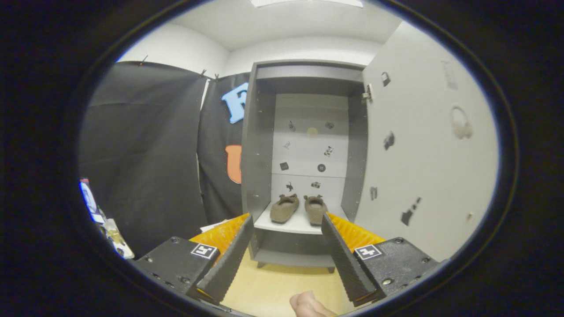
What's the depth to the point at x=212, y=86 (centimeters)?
96.0 cm
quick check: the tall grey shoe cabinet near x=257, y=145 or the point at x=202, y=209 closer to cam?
the tall grey shoe cabinet near x=257, y=145
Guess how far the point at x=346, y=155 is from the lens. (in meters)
0.628 m
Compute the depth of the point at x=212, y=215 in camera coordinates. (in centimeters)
103.0 cm
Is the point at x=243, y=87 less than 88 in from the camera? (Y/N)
Y
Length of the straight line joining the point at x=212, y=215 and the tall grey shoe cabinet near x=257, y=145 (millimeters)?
946 mm
